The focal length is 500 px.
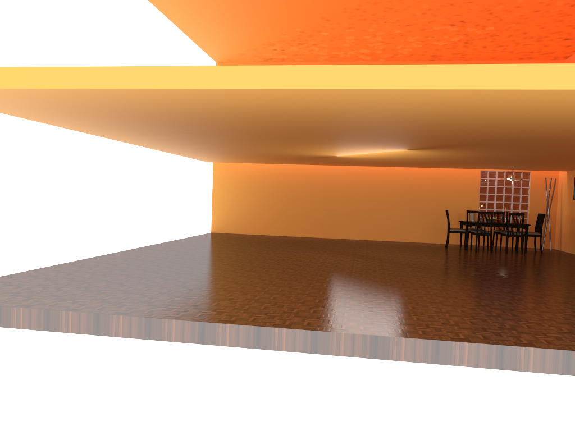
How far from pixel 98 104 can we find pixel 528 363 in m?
4.01

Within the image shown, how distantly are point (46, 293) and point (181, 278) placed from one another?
1.44m

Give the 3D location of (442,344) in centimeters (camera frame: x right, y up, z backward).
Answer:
(107, -89, -342)

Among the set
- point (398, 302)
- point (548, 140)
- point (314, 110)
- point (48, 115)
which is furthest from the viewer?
point (548, 140)

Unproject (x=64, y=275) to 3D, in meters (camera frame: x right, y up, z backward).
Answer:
(-2.44, -0.66, -5.45)

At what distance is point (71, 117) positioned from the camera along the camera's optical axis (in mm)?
5313

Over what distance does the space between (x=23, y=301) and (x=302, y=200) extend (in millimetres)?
8319

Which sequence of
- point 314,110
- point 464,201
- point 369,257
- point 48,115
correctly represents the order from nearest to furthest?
point 314,110 < point 48,115 < point 369,257 < point 464,201

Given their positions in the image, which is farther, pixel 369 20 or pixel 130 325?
pixel 369 20

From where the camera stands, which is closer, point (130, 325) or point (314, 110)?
point (130, 325)

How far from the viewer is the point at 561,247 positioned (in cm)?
1076

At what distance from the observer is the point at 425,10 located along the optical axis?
8.43 m

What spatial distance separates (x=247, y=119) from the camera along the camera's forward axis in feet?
16.4

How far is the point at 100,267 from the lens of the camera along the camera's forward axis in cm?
614

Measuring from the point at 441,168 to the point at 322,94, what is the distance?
8465 mm

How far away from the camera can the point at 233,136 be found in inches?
256

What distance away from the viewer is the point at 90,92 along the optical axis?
3907 mm

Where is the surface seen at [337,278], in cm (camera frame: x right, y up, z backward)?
(60, -75, -597)

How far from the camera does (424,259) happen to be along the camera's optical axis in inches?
324

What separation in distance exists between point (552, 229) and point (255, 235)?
676cm

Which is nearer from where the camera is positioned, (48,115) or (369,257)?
(48,115)

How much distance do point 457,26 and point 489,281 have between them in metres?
5.26

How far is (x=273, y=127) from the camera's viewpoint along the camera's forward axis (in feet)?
18.2
